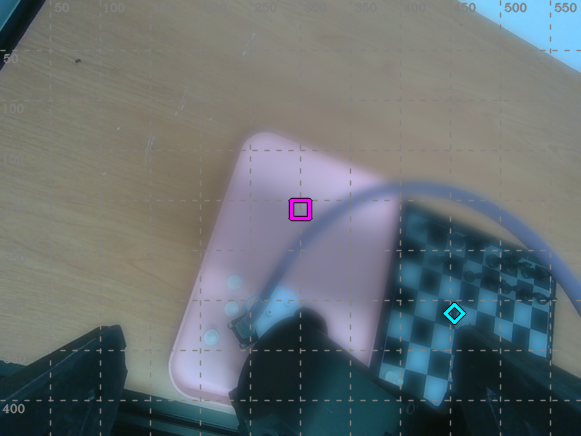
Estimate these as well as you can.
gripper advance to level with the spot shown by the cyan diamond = 29.3cm
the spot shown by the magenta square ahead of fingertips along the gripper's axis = 32.8cm
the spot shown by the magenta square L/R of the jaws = right
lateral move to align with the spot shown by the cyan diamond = right by 21.4cm
